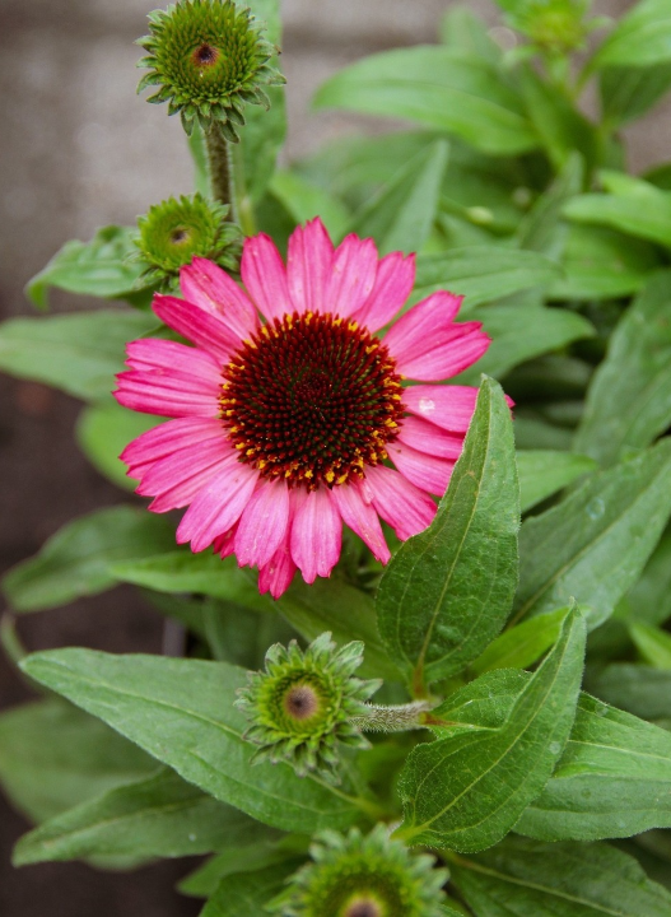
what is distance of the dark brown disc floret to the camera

around 30.0 cm

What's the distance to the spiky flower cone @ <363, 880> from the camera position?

around 24.7 cm

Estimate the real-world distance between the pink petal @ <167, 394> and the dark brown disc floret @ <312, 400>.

around 3.2 cm

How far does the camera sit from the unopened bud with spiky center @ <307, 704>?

around 26.0 cm

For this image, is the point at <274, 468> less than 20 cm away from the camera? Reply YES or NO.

NO

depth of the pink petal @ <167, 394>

around 29.6 cm

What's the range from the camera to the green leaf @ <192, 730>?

around 29.5 cm

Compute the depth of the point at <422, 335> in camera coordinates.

around 30.4 cm

